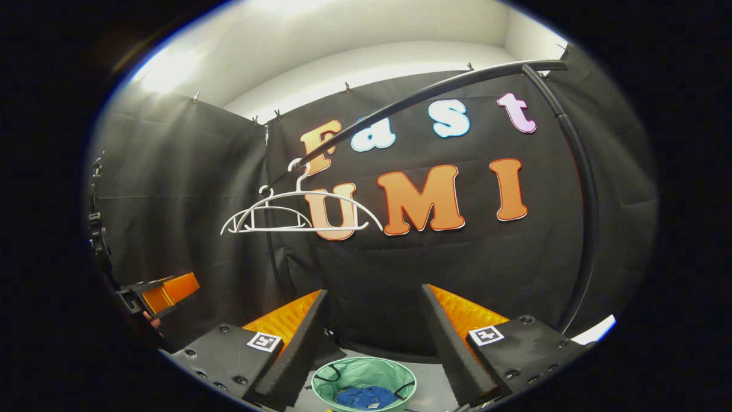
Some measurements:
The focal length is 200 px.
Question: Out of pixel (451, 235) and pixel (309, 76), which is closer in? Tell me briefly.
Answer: Pixel (451, 235), I think.

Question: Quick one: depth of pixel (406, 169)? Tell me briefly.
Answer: 0.839m or so.

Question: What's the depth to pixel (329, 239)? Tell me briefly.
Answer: Estimated at 1.025m.

